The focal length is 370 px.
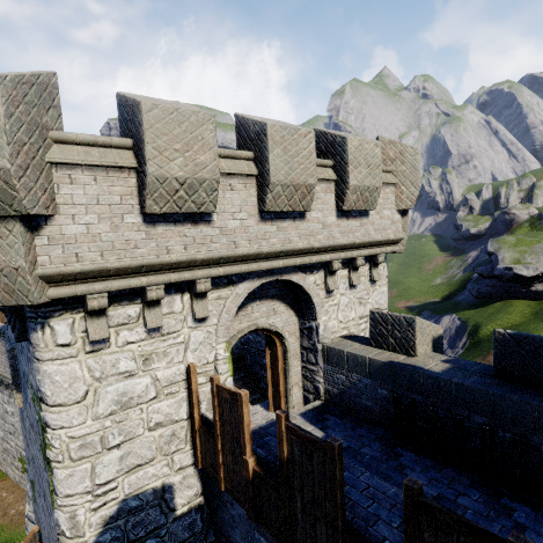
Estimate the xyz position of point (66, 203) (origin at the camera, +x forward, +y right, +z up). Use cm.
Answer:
(591, -320, 107)

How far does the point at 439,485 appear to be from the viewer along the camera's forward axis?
22.1 ft

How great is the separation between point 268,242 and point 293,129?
2.51 metres

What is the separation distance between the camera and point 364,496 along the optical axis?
5.21 meters

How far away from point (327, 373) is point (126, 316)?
5.55 metres

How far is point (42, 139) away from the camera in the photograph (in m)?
5.59

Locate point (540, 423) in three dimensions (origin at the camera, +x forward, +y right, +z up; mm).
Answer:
(6105, 4530, -2552)

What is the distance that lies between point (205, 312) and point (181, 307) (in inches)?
19.9

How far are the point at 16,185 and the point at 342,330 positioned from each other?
8422 millimetres

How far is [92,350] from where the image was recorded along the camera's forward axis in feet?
22.0

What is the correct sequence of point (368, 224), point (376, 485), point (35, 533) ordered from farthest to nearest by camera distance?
point (35, 533)
point (368, 224)
point (376, 485)

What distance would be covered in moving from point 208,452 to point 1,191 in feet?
18.8

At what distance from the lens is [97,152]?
616 centimetres

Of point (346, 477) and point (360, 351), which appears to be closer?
point (346, 477)

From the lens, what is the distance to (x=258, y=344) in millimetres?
15373

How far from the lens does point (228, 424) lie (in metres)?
6.63

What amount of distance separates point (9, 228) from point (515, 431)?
29.0ft

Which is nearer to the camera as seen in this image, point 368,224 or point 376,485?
point 376,485

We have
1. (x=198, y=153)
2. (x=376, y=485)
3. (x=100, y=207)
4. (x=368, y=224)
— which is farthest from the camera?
(x=368, y=224)

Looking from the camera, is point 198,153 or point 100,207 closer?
point 100,207

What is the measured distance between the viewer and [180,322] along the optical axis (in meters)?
7.69

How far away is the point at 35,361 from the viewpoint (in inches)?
256

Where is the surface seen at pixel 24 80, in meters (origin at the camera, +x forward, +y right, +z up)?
(5.32, -3.46, 2.69)
